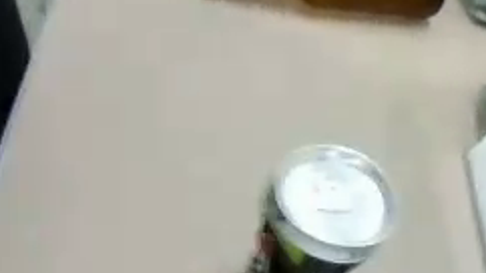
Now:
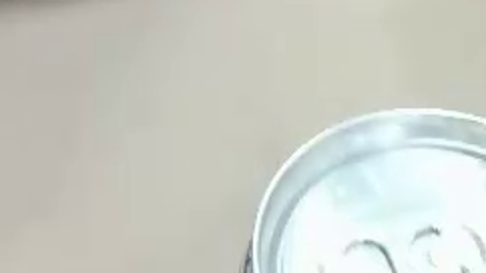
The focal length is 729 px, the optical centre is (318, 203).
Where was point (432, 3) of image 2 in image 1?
[417, 97]
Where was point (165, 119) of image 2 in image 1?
[237, 108]
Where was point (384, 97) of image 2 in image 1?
[363, 142]
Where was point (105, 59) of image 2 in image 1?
[213, 58]
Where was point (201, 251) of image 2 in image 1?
[234, 186]
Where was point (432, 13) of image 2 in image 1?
[414, 103]
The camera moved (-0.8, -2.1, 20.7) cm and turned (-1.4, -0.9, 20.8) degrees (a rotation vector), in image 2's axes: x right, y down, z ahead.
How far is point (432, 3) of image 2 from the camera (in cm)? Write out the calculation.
Match in image 1: (417, 97)
Lens distortion: too large to triangulate
Estimated depth ≈ 34.3 cm
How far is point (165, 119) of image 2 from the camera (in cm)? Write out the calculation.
Match in image 1: (237, 108)
Lens distortion: small
Corrected for the turn = (237, 108) rotated by (1.4, 0.9, -20.8) degrees = (216, 123)
Shift in x = 216 − 165 = 51 px
Pixels from centre = 216 − 318 = -102 px
Depth = (focal length × move right − pixels from centre × move ahead) / shift = (729 × (-0.8) − (-102) × 20.7) / 51 = (-583.2 − (-2111.4)) / 51 = 1528.2 / 51 = 30.0 cm
